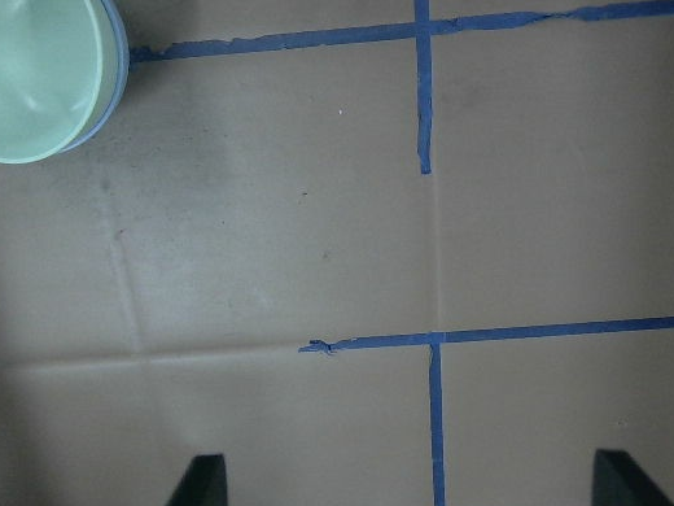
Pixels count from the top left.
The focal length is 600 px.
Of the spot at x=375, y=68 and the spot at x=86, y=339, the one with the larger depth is the spot at x=86, y=339.
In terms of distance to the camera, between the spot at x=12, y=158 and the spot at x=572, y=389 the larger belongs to the spot at x=572, y=389.
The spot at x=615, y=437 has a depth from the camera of fifty-one centimetres.
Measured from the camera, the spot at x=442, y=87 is forty-two centimetres away.
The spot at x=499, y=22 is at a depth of forty centimetres.
